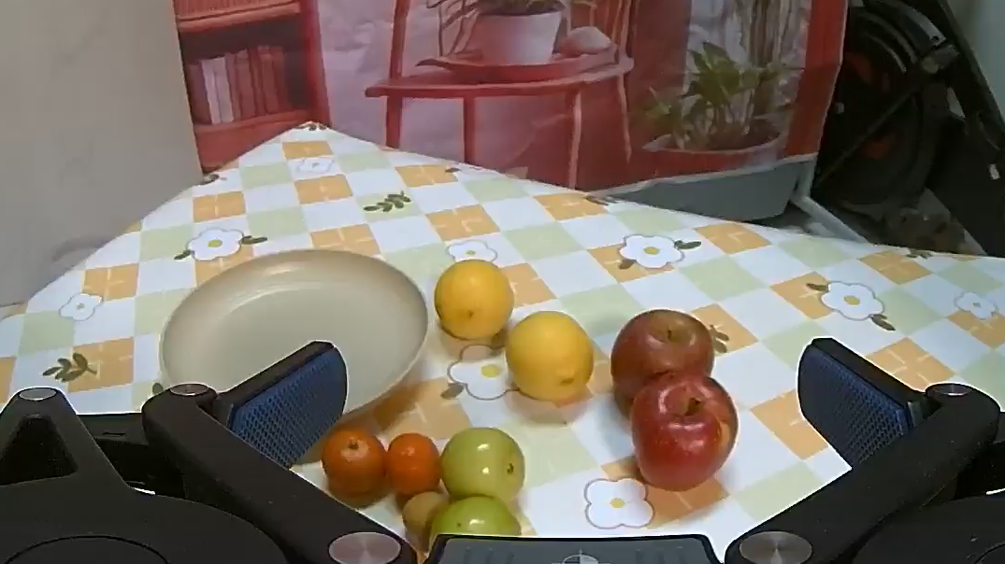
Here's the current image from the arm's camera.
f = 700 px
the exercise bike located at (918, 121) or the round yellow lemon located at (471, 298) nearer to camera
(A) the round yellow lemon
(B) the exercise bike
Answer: (A)
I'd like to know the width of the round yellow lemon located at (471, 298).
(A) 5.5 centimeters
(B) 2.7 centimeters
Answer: (A)
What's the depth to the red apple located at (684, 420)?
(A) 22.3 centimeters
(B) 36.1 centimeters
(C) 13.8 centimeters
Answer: (B)
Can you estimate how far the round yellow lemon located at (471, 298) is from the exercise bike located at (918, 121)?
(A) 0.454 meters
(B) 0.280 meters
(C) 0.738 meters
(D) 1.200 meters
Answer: (D)
